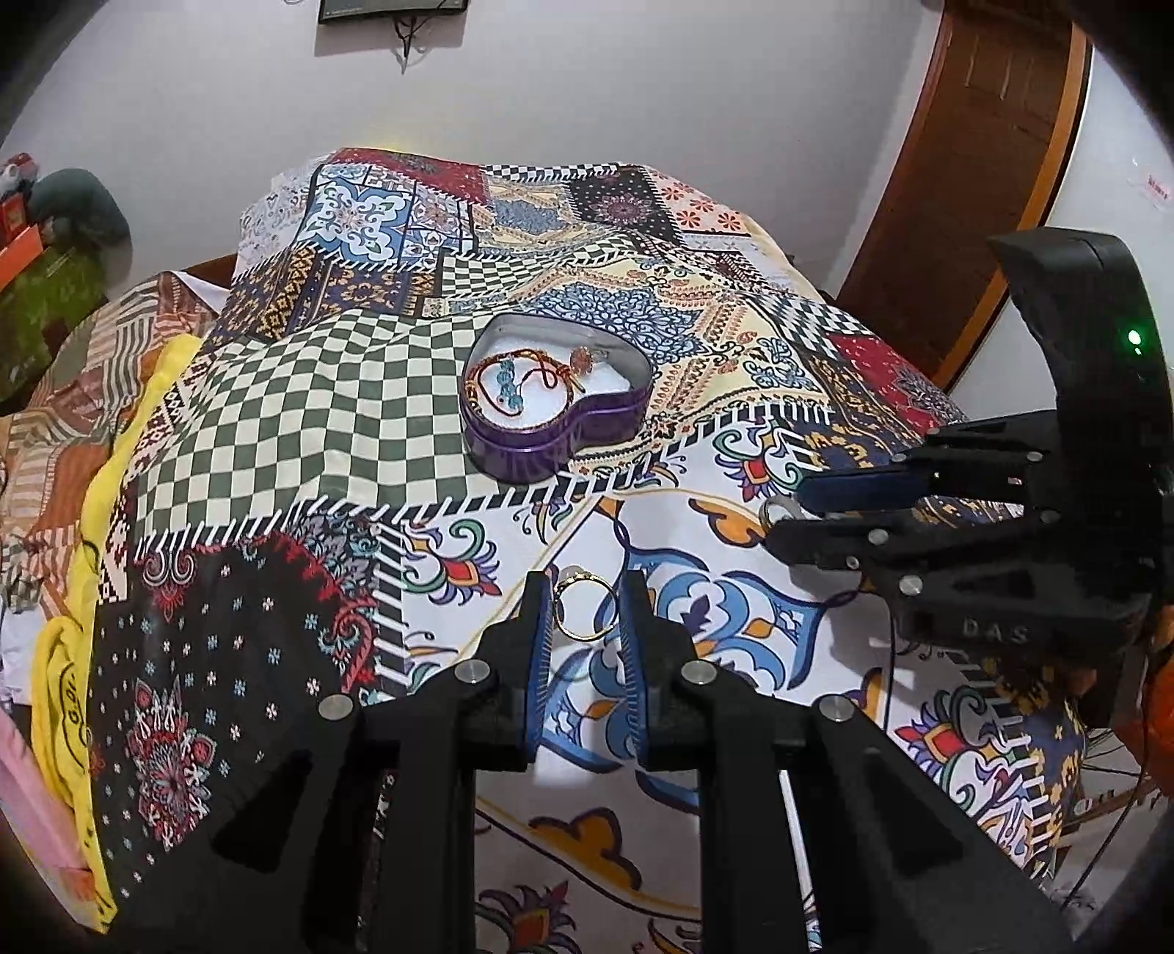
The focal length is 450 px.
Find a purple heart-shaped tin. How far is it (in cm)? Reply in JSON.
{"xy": [513, 444], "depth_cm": 20.0}
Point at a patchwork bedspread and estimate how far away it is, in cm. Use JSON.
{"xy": [293, 410], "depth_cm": 19.9}
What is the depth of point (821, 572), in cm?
15.2
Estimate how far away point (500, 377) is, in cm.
22.7
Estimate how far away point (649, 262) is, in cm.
37.0
